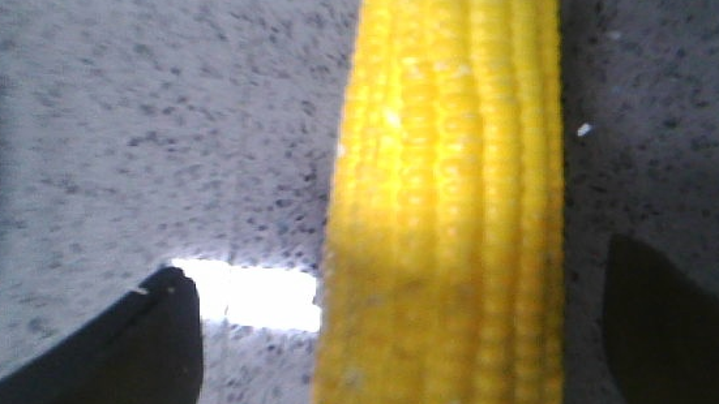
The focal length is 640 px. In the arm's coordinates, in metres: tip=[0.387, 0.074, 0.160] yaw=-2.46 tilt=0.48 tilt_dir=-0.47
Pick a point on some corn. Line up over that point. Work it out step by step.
Corn: pixel (443, 187)
Where the gripper would land: (410, 309)
Offset right in the picture ≈ 0.006 m
Offset up in the picture ≈ 0.022 m
Picture right, in the arm's axes = (cos(yaw), sin(yaw)) = (cos(-2.46), sin(-2.46)) = (-0.777, -0.630)
Picture up, in the arm's axes = (-sin(yaw), cos(yaw)) = (0.630, -0.777)
Move = offset right × picture right + offset up × picture up = 0.006 × (-0.777, -0.630) + 0.022 × (0.630, -0.777) = (0.009, -0.021) m
Target = tip + move = (0.387, 0.074) + (0.009, -0.021) = (0.396, 0.053) m
Length of the move = √(0.009² + (-0.021)²) = 0.023 m
Lined up before the move (within 0.02 m)? 0.023 ≥ 0.02, so no
